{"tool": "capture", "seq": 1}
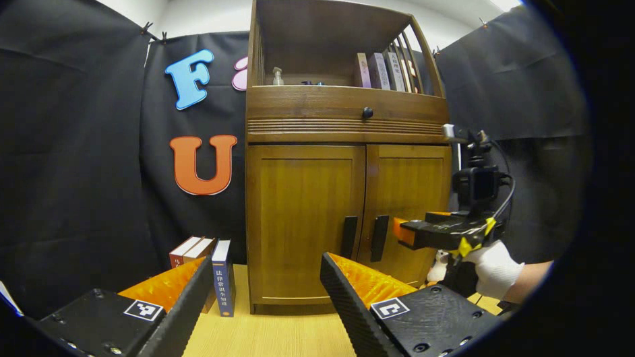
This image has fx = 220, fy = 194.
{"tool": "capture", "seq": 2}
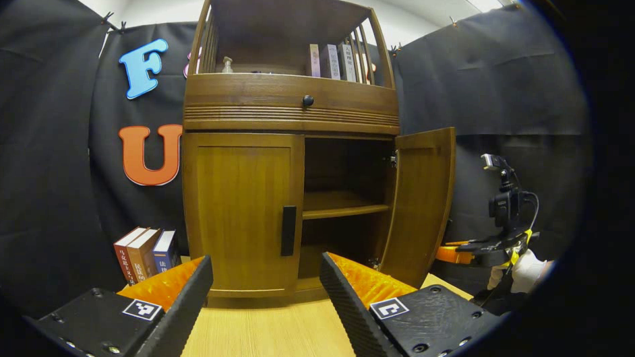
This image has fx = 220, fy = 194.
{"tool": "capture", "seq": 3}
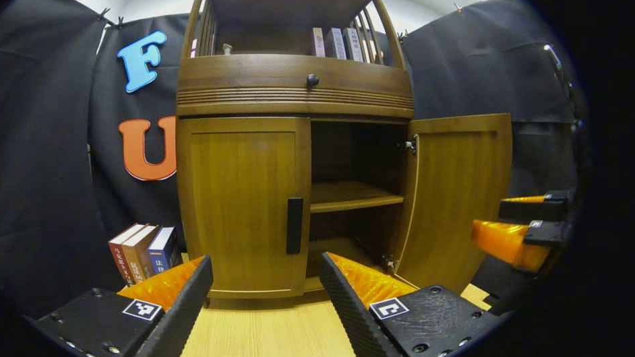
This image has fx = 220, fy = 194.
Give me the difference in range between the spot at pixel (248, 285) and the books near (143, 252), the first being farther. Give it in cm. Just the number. 10.2
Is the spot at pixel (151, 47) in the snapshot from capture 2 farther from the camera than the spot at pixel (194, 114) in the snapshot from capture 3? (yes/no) Yes.
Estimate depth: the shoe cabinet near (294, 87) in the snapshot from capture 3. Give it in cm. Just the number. 38.4
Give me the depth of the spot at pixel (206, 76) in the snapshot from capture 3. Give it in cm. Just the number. 32.6
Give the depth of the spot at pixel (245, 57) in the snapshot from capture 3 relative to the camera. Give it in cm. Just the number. 34.7
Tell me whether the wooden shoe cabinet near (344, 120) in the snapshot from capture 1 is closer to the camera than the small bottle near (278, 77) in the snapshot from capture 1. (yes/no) Yes.
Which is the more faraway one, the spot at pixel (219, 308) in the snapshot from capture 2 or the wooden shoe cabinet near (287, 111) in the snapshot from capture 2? spot at pixel (219, 308) in the snapshot from capture 2
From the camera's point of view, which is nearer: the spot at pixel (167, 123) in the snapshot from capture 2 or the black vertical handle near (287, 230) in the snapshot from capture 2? black vertical handle near (287, 230) in the snapshot from capture 2
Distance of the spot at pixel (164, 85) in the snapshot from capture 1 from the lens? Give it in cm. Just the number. 70.0
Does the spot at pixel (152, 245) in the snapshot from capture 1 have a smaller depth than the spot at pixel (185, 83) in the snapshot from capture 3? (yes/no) No.
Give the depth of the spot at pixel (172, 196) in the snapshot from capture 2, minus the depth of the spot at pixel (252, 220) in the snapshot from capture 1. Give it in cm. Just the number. 29.7
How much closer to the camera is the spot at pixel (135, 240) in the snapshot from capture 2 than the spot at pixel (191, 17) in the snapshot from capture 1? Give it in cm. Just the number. 35.1
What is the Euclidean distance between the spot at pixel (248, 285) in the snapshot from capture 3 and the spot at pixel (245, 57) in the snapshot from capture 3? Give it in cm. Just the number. 58.4
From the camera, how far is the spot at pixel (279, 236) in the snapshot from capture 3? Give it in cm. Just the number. 43.5
